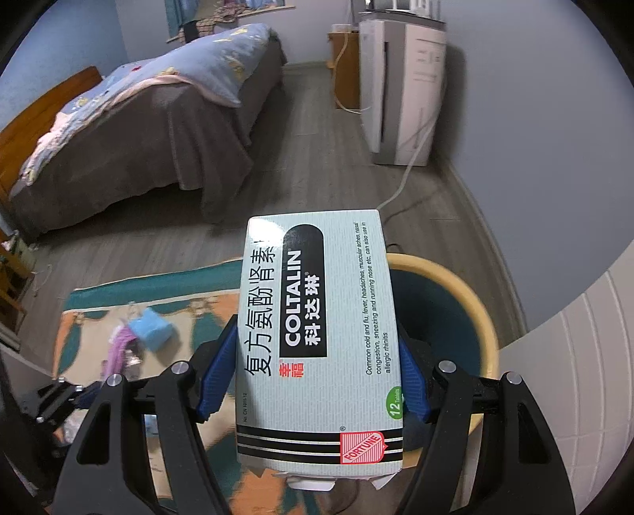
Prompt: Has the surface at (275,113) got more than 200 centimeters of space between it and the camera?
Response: No

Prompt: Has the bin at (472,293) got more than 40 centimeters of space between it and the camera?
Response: No

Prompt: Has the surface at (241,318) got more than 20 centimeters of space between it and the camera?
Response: No

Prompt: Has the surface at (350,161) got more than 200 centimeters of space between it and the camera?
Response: No

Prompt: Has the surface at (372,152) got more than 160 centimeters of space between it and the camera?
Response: No

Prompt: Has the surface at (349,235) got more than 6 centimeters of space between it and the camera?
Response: Yes

